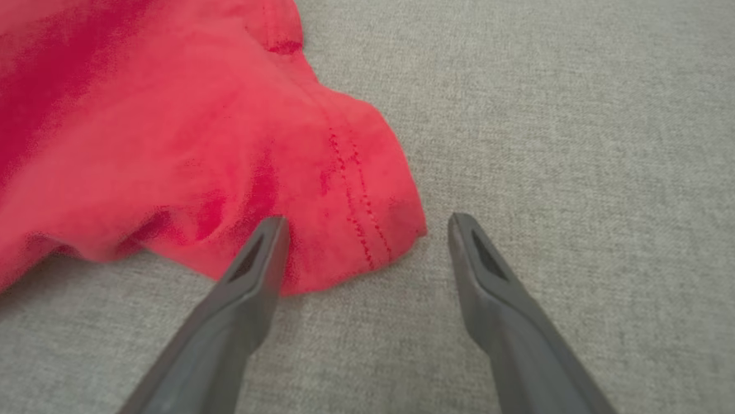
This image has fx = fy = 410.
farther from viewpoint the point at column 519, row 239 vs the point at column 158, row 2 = The point at column 158, row 2
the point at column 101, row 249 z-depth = 5 inches
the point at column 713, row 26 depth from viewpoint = 7 inches
